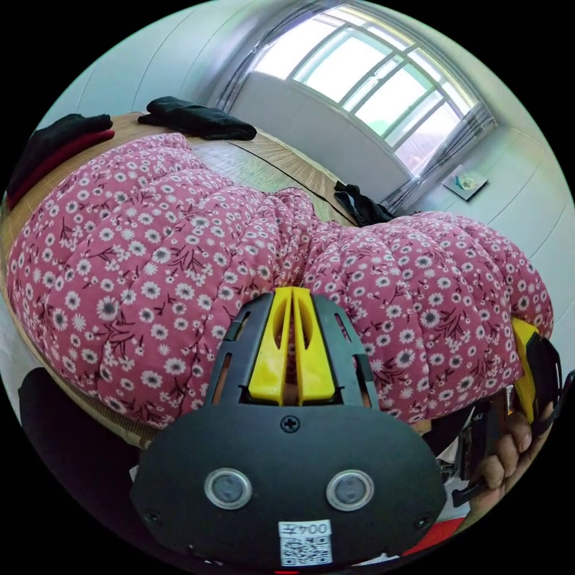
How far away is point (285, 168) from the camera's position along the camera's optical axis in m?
0.590

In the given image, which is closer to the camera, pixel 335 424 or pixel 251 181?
pixel 335 424

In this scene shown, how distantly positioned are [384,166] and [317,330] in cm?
246.0

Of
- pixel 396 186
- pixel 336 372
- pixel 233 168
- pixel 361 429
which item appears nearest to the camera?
pixel 361 429

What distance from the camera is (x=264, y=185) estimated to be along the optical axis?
1.333ft

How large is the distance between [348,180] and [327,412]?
7.804 ft

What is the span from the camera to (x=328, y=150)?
5.025 feet

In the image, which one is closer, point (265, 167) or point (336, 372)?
point (336, 372)

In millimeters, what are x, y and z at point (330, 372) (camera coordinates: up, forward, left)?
(-34, 69, -18)

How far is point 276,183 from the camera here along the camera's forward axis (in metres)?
0.456

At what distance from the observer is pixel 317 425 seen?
4.5cm

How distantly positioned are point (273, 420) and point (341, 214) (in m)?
0.749

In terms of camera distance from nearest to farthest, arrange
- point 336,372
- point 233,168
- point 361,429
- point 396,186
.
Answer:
point 361,429 → point 336,372 → point 233,168 → point 396,186

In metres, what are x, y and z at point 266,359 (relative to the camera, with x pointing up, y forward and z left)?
(-0.030, 0.074, 0.011)

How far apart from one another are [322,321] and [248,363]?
46 mm

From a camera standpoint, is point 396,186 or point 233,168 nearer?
point 233,168

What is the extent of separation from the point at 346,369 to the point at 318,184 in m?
0.865

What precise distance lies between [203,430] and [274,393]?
3.1 centimetres

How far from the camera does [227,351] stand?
76 mm

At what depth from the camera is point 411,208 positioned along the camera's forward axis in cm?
178.0

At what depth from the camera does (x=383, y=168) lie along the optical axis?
1.578 meters

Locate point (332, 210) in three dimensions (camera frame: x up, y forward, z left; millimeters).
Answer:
(325, 603, -165)

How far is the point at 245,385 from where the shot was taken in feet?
0.205
